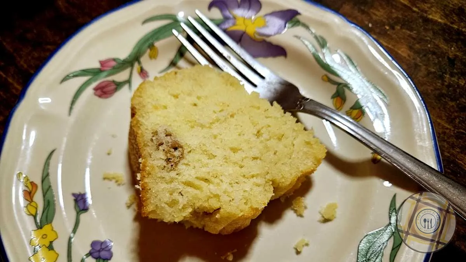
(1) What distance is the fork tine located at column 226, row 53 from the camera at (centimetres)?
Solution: Around 21.0 cm.
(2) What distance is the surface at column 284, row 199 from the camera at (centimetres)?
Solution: Around 19.3 cm.
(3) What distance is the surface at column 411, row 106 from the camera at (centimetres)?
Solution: Around 19.1 cm.
